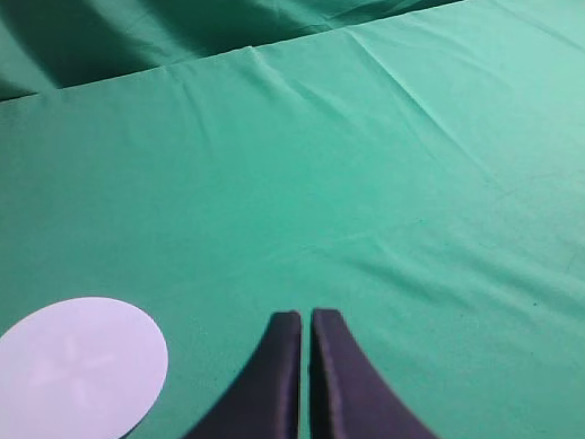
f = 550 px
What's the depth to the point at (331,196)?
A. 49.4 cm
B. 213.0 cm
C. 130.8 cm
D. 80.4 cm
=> A
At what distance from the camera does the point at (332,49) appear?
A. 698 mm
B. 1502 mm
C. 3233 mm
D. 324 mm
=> A
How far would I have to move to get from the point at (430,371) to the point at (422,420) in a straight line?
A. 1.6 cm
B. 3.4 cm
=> B
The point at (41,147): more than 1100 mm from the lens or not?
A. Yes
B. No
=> B
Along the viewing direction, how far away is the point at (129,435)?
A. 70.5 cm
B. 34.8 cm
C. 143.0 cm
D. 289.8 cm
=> B
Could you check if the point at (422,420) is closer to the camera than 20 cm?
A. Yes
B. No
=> B
